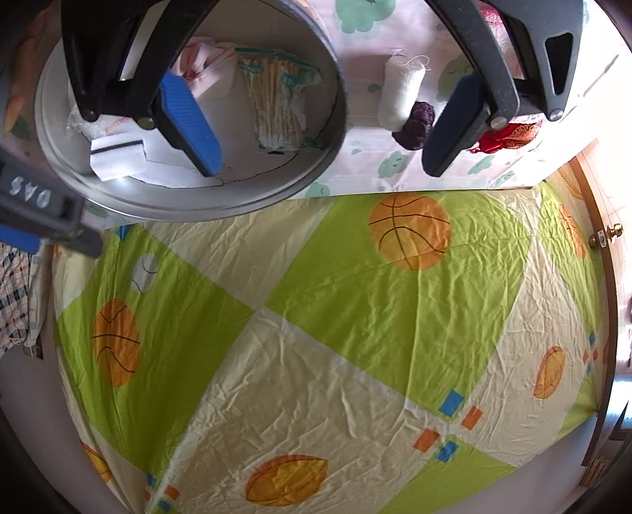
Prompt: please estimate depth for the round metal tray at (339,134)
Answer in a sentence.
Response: The camera is 0.178 meters from the round metal tray at (339,134).

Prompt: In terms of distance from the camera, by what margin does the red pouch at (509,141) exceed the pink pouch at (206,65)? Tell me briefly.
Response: Roughly 0.124 meters farther from the camera.

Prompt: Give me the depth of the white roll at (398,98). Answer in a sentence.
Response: It's roughly 0.180 meters from the lens.

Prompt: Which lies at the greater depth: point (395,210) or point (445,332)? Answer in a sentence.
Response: Point (395,210) is the more distant one.

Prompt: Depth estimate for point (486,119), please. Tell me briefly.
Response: Depth: 0.061 meters.

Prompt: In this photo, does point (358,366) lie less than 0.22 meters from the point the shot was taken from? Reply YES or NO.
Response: NO

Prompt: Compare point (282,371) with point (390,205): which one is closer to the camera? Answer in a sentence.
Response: It's point (282,371).

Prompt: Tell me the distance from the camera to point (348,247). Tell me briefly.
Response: 0.361 meters, roughly.

